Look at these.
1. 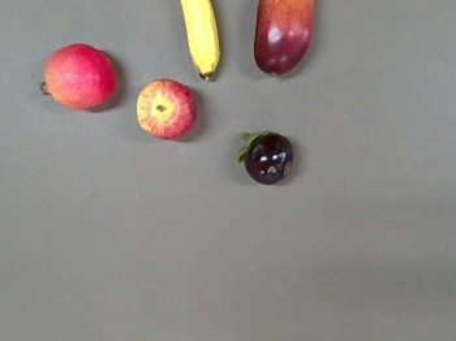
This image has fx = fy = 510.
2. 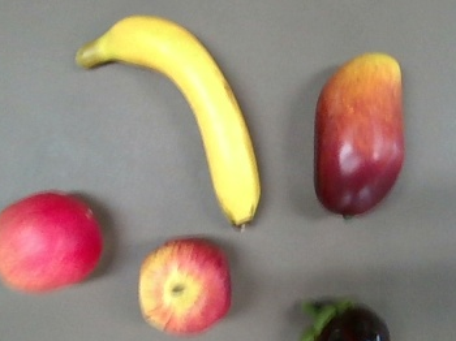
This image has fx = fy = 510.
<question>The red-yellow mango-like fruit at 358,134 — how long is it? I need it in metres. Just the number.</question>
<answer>0.114</answer>
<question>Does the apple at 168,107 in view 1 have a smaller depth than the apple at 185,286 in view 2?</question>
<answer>No</answer>
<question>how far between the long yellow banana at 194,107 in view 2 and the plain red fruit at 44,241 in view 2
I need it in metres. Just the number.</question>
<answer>0.143</answer>
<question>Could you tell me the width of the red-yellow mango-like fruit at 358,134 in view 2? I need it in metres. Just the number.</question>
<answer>0.063</answer>
